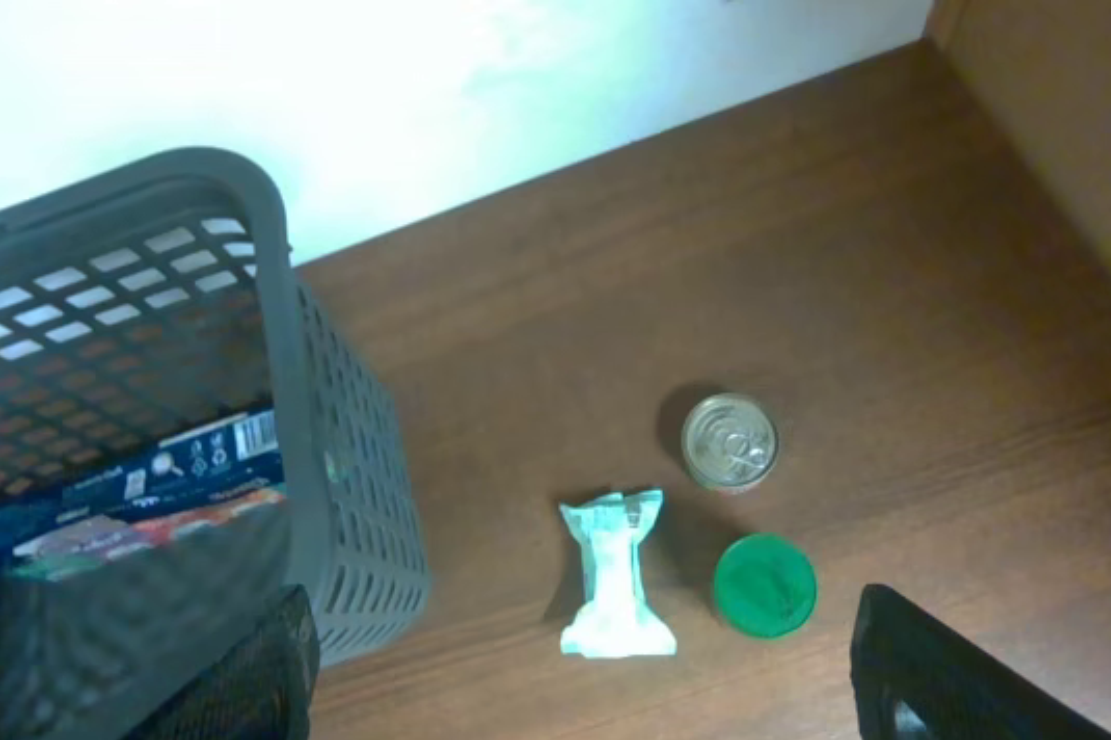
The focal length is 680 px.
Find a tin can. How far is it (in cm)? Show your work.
Location: (729, 435)
Edge pixels: (729, 393), (729, 493)
Span in pixels = 493 - 393 = 100 px
True span ≈ 7.9 cm
Distance from the camera = focal length * true span / span in pixels = 680 * 7.9 / 100 = 53.7 cm
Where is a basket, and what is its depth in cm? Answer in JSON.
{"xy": [129, 323], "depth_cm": 46.4}
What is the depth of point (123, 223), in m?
0.396
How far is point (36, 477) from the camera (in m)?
0.571
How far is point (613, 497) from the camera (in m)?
0.537
